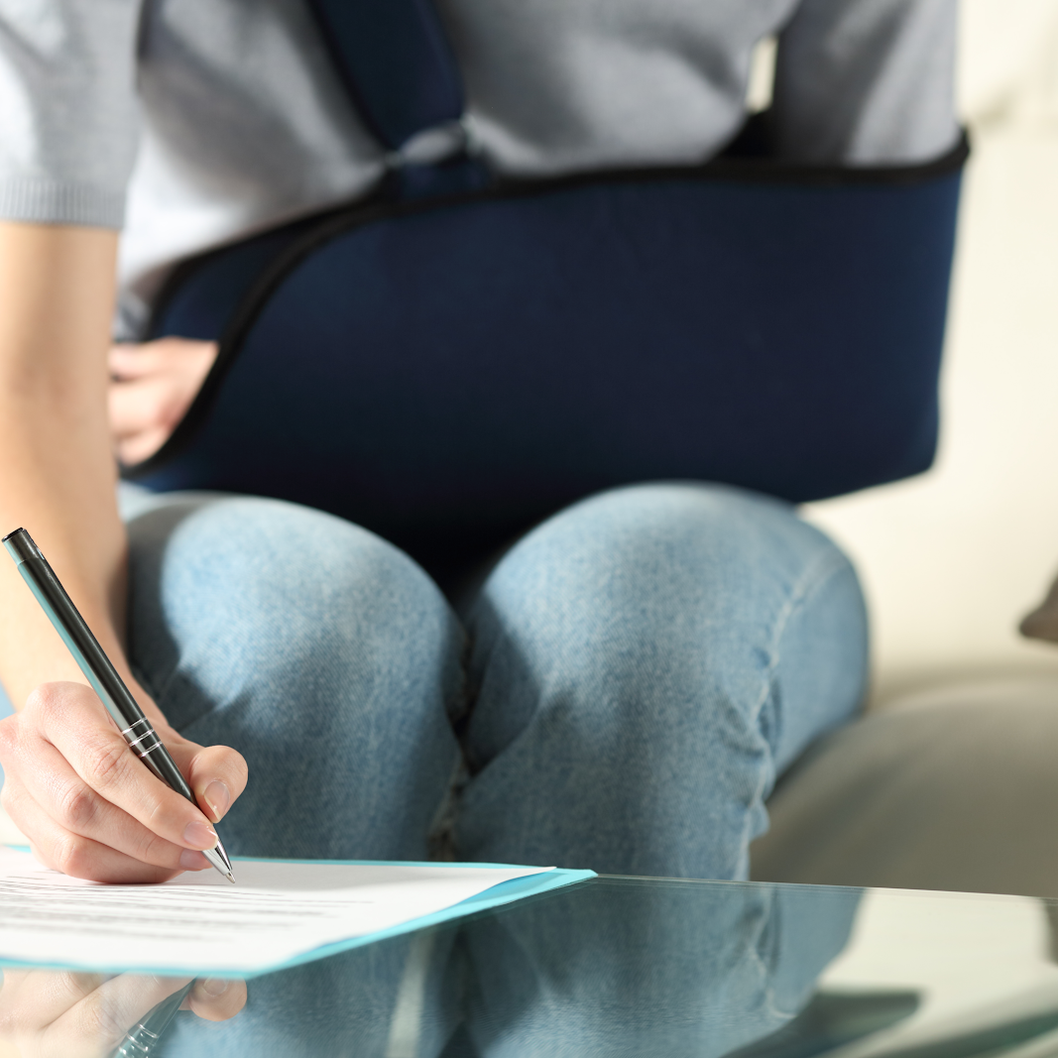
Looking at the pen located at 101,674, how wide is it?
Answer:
0.4 in
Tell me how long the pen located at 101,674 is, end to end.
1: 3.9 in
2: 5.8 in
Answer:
2
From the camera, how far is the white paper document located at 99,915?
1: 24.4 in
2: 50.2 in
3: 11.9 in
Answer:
1
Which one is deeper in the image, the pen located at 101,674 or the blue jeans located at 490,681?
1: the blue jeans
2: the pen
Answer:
1
